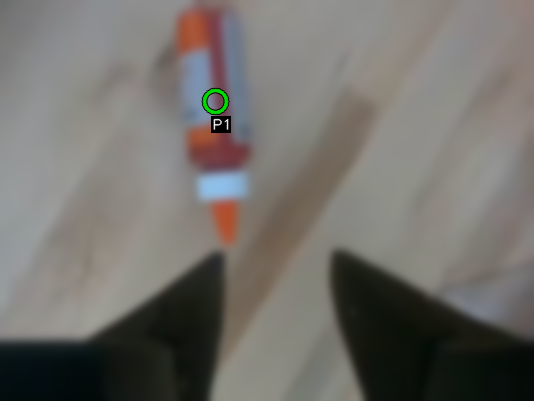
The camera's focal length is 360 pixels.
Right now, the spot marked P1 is 102 mm from the gripper tips.
